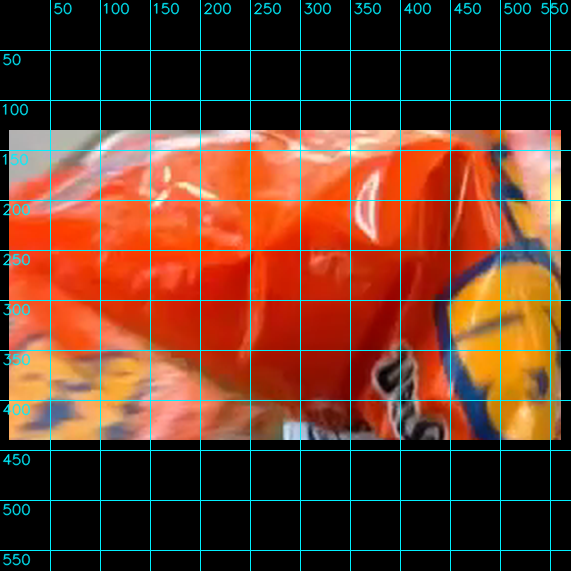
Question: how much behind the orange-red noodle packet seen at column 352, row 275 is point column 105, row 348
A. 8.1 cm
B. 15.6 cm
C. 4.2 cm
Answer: B

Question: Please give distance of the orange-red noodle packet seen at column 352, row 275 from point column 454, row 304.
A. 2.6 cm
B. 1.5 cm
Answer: B

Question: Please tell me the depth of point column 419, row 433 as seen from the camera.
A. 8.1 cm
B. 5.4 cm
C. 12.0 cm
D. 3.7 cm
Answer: A

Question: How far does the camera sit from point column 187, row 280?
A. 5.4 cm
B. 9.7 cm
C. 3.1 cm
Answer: B

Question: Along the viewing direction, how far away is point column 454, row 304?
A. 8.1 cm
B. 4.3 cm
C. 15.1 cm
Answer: A

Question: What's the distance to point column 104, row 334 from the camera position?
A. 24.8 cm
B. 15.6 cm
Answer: A

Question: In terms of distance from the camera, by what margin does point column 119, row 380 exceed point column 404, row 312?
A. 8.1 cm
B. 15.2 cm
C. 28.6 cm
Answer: B

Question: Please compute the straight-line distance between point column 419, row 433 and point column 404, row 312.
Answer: 1.7 cm

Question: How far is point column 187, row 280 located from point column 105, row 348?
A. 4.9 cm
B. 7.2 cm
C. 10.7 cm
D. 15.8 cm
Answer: D

